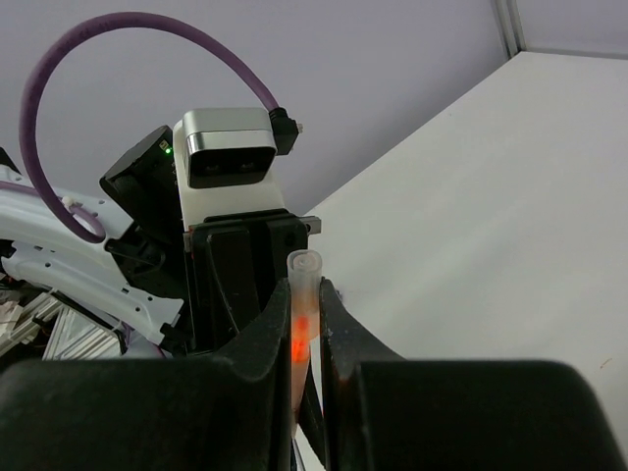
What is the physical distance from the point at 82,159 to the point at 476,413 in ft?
2.479

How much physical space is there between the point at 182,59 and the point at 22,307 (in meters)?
1.069

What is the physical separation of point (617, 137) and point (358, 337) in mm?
574

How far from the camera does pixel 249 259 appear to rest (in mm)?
198

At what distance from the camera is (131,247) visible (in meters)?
0.326

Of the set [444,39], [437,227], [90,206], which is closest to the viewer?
[90,206]

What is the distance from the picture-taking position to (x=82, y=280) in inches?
17.17

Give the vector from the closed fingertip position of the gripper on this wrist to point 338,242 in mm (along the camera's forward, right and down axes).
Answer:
(501, 46, -10)

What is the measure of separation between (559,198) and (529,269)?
0.112 m

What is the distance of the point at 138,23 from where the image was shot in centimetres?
18.3

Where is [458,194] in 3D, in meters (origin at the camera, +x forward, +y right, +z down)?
(0.574, 0.220, -0.063)

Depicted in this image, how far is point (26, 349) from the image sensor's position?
1.139 metres

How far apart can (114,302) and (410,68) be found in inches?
26.12

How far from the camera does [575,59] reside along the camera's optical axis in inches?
25.45

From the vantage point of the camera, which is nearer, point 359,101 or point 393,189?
point 393,189

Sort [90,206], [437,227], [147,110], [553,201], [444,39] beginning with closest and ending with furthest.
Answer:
[90,206] → [553,201] → [437,227] → [147,110] → [444,39]

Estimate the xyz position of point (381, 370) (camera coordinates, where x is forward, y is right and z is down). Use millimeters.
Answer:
(34, 6, 12)

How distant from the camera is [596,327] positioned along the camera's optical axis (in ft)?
1.176

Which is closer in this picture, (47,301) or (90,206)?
(90,206)

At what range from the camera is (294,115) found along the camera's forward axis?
72.5 cm

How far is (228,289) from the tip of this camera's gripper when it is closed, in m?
0.059

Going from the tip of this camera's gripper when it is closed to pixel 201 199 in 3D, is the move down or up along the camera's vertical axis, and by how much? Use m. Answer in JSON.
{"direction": "up", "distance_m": 0.041}

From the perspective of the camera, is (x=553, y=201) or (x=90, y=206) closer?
(x=90, y=206)

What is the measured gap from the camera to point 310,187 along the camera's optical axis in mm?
807

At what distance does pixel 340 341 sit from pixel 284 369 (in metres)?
0.021

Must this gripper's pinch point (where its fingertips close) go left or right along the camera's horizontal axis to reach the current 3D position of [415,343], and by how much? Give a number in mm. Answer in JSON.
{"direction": "right", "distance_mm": 123}

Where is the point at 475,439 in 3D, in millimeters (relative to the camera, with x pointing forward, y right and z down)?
(30, 13, 16)
